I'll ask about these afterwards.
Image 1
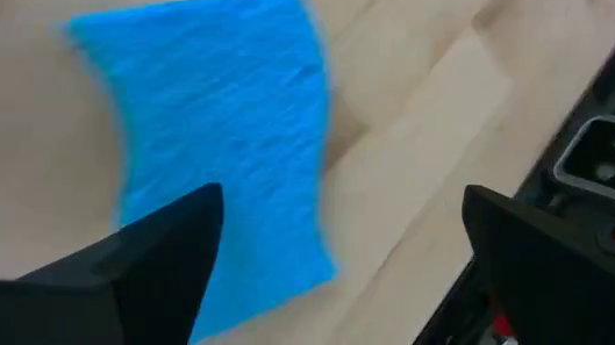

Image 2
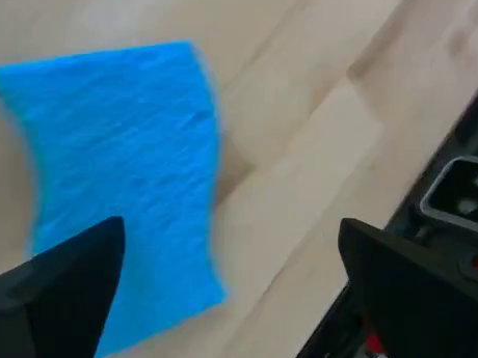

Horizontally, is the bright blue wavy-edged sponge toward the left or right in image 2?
left
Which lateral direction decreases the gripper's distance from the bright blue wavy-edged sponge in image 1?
left
